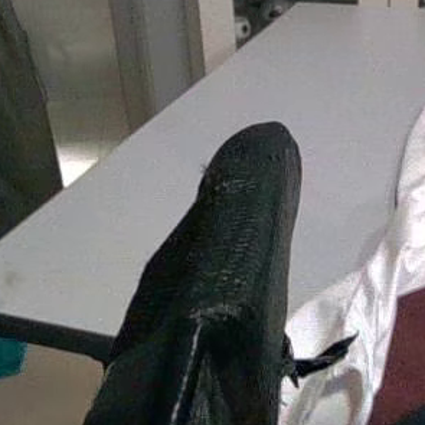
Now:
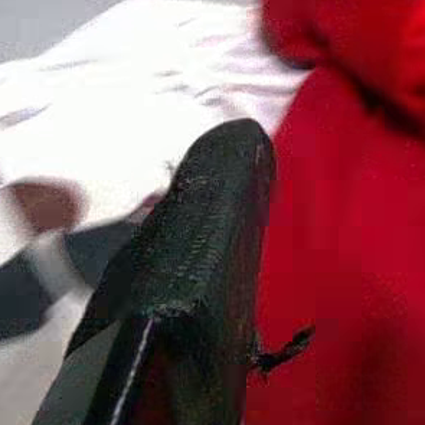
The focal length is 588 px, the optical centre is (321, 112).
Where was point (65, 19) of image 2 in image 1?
[379, 129]
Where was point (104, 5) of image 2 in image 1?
[402, 113]
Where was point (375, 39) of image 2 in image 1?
out of view
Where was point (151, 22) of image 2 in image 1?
out of view
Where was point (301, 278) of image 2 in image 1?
out of view
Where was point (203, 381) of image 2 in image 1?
on the gripper
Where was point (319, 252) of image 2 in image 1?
out of view
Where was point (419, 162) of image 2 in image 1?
out of view
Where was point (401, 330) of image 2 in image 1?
out of view
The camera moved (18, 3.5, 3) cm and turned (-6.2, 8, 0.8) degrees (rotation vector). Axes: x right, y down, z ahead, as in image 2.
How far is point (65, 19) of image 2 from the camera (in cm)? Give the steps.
In image 1: (379, 129)
Lens distortion: small
With the camera's turn undone = (379, 129) rotated by (6.2, -8, -0.8) degrees = (296, 65)
Disparity in x = 296 − 65 = 231 px
Pixels from centre = 296 − 321 = -25 px
Depth = (focal length × move right − pixels from centre × move ahead) ÷ disparity = (588 × 18 − (-25) × 3) ÷ 231 = (10584 − (-75)) ÷ 231 = 10659 ÷ 231 = 46.1 cm
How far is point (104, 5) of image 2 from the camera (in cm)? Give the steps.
In image 1: (402, 113)
Lens distortion: small
With the camera's turn undone = (402, 113) rotated by (6.2, -8, -0.8) degrees = (319, 49)
Disparity in x = 319 − 104 = 215 px
Pixels from centre = 319 − 321 = -2 px
Depth = (focal length × move right − pixels from centre × move ahead) ÷ disparity = (588 × 18 − (-2) × 3) ÷ 215 = (10584 − (-6)) ÷ 215 = 10590 ÷ 215 = 49.3 cm
